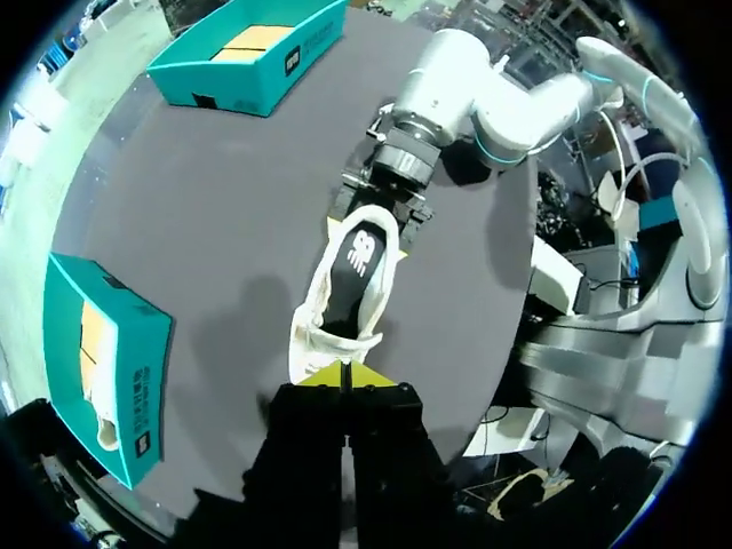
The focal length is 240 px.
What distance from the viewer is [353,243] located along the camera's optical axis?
330 millimetres

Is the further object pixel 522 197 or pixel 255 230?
pixel 522 197

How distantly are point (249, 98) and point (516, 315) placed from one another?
65.6 cm

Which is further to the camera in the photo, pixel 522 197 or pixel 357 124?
pixel 522 197

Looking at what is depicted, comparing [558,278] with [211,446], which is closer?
[211,446]

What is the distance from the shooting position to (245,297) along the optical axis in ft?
1.127

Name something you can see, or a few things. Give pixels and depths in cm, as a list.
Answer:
- shoe (349,287): 33.6 cm

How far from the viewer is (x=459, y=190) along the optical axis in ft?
1.357

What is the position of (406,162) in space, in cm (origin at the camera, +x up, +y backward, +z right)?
(11.4, -22.8, 5.0)

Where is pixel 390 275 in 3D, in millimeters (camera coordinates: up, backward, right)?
(-1, -284, 38)

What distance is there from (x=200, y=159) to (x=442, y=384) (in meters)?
0.600

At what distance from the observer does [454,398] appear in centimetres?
38.0

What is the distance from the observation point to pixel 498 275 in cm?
41.3

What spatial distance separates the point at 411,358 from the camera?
1.231ft

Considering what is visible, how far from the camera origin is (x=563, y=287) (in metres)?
0.702

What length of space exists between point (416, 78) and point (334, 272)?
295mm

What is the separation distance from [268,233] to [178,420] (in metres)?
0.398

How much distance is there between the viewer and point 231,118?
0.355 meters
